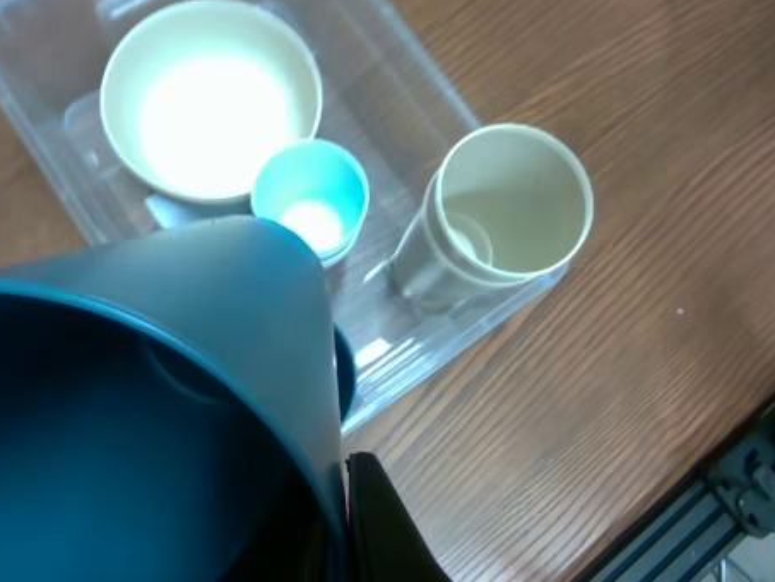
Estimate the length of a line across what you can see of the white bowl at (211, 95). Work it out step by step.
True span ≈ 16.9 cm
Edge pixels: (131, 169), (285, 23)
Apparent span = √((285 - 131)² + (169 - 23)²) = 212 px
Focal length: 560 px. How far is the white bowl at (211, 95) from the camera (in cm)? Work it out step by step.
Depth = focal length × true span / apparent span = 560 × 16.9 / 212 = 44.6 cm
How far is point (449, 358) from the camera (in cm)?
36.5
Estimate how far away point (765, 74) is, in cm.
58.9
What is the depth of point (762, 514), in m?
0.466
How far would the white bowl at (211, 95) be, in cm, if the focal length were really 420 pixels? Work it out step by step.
Depth = focal length × true span / apparent span = 420 × 16.9 / 212 = 33.5 cm
